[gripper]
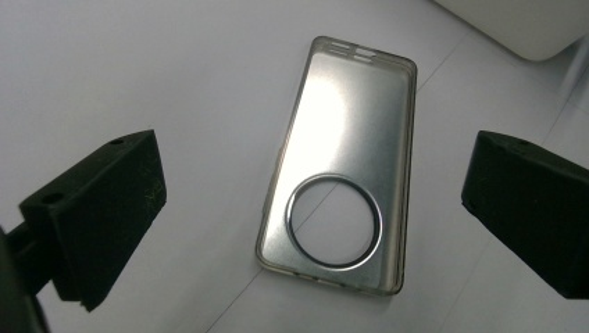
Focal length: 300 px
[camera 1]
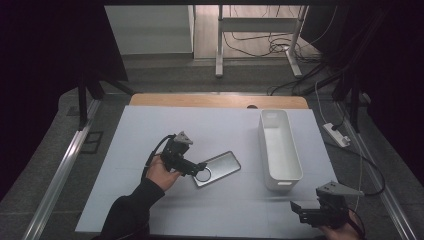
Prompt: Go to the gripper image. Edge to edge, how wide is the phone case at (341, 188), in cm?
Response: I'd put it at 8.3 centimetres.

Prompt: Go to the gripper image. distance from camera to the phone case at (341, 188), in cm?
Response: Roughly 18.5 centimetres from the viewpoint.

